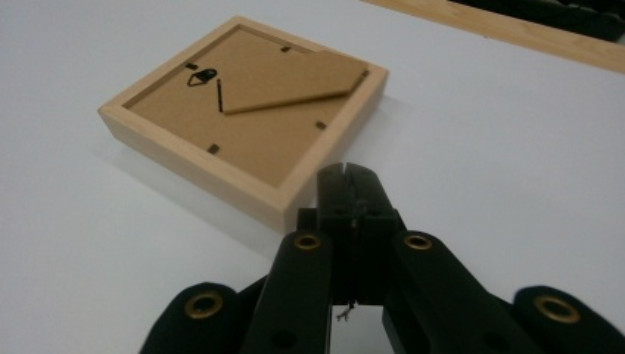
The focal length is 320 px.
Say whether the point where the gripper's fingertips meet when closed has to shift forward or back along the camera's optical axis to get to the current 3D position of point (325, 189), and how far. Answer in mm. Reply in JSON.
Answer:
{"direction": "back", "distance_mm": 23}

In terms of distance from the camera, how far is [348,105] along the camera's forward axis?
7.06 inches

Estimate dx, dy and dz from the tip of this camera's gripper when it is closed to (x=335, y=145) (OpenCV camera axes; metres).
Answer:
(0.003, -0.023, 0.053)

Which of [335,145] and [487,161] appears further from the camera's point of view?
[487,161]

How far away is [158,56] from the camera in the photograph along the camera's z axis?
248 mm

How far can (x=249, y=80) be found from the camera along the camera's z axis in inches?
7.45

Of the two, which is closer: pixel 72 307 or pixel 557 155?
pixel 72 307

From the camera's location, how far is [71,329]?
0.443 ft

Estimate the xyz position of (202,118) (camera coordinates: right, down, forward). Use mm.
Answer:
(-60, -32, 175)

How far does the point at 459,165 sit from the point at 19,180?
254mm

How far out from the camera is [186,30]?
27.2 centimetres

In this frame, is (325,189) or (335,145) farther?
(335,145)

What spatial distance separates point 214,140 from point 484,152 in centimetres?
16.4

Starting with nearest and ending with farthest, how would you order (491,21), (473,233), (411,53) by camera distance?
(473,233), (411,53), (491,21)

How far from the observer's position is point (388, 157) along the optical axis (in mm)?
198

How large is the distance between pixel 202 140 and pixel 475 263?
0.497 feet

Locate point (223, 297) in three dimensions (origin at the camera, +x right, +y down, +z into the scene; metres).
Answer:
(-0.017, 0.023, 0.060)

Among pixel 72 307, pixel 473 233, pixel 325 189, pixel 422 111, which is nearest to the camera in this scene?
pixel 325 189

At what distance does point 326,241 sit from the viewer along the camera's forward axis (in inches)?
2.84

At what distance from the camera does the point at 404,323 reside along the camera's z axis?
6.9 centimetres

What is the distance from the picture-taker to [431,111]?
0.224m

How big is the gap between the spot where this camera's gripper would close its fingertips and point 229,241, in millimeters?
75

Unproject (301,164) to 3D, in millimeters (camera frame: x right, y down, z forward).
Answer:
(-5, -6, 155)

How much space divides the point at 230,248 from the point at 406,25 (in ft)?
0.829

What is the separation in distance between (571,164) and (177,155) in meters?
0.234

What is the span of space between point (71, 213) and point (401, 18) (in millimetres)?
299

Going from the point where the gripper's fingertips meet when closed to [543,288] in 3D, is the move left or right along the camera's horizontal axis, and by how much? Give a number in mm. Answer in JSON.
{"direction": "right", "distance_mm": 35}
